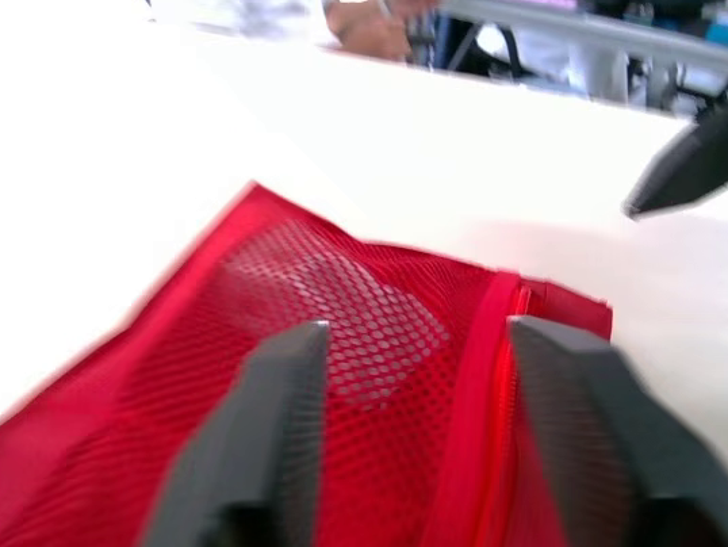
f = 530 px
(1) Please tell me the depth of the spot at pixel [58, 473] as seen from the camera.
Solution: About 0.148 m.
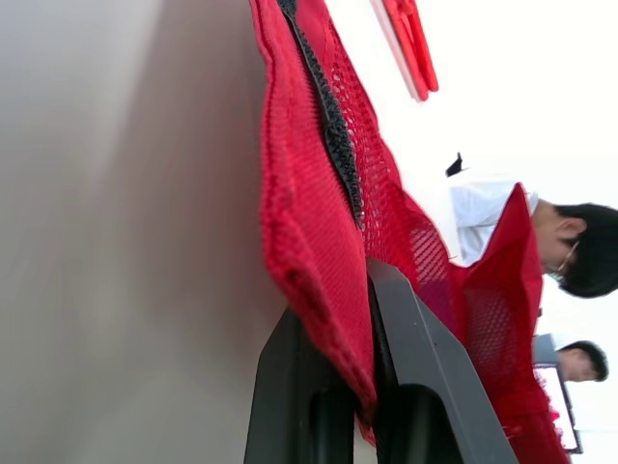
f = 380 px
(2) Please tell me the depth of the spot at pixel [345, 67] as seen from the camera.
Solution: About 0.165 m.
